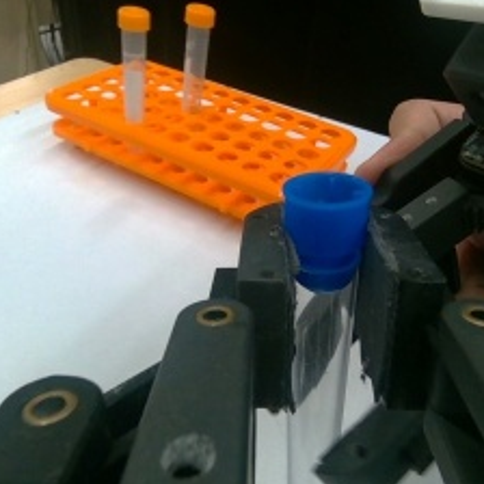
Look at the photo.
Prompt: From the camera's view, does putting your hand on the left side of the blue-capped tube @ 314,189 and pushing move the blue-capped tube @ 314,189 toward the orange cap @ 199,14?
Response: No

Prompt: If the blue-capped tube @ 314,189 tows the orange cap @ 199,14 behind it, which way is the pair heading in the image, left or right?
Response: Right

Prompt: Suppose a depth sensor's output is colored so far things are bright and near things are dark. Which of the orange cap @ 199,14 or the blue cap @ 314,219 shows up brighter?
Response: The orange cap

